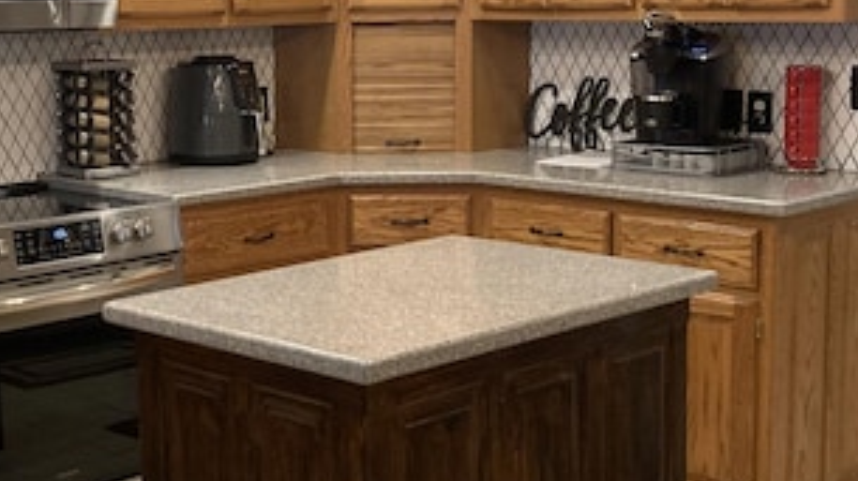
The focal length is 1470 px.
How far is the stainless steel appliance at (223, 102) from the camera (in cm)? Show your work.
Edges: (217, 54), (217, 165)
Physical size ≈ 34.8 cm
Size in the image = 165 - 54 = 111 px
Depth = focal length · physical size / size in the image = 1470 · 34.8 / 111 = 460.9 cm
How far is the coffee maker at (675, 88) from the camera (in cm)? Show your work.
Edges: (672, 17), (672, 146)
Physical size ≈ 37.5 cm
Size in the image = 146 - 17 = 129 px
Depth = focal length · physical size / size in the image = 1470 · 37.5 / 129 = 427.3 cm
